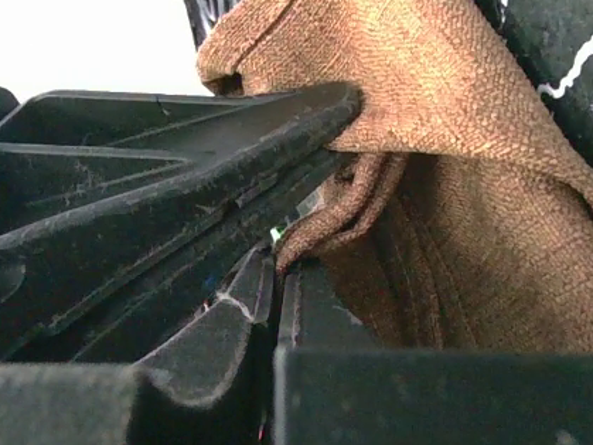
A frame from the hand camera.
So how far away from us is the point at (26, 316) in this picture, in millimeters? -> I'd say 104 millimeters.
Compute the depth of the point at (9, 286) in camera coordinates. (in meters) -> Somewhere near 0.102 meters.
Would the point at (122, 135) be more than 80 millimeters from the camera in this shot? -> Yes
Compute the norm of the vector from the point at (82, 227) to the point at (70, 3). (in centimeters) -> It comes to 51.2 centimeters.
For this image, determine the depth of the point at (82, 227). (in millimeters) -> Approximately 106 millimeters.
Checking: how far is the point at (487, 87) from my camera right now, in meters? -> Somewhere near 0.104 meters.
